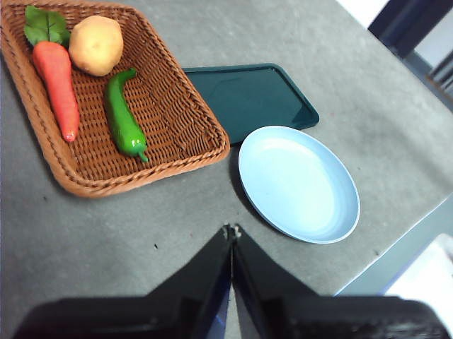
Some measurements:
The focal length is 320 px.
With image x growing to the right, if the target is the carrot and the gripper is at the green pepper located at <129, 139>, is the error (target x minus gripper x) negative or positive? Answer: negative
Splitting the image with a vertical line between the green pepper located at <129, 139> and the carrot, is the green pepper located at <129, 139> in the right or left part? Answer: right
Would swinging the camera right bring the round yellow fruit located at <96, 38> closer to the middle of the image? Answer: no
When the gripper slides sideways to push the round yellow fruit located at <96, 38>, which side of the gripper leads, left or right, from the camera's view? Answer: left
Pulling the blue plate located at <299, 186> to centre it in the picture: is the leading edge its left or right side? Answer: left
